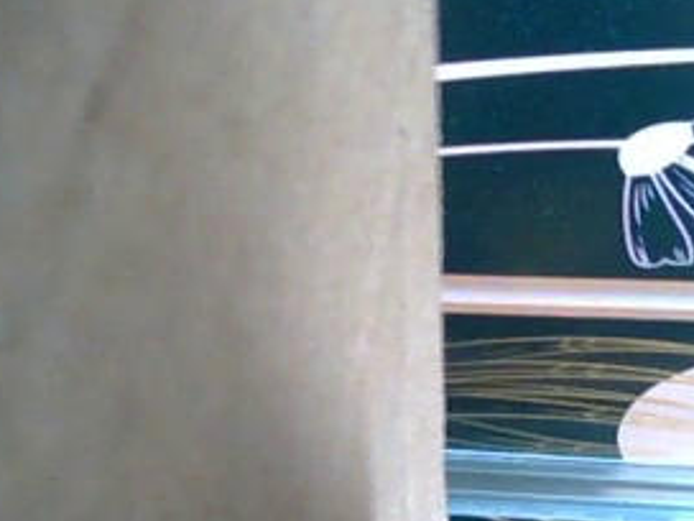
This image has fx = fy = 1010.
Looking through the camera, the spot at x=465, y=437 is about 0.810 meters away.
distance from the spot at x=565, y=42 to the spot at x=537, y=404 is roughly 0.354 meters
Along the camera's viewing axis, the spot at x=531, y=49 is 0.470 meters out.
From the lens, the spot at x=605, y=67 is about 0.475 meters away.
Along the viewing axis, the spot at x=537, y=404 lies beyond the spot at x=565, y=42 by 0.287 meters.
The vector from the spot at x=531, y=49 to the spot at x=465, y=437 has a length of 0.414 meters.
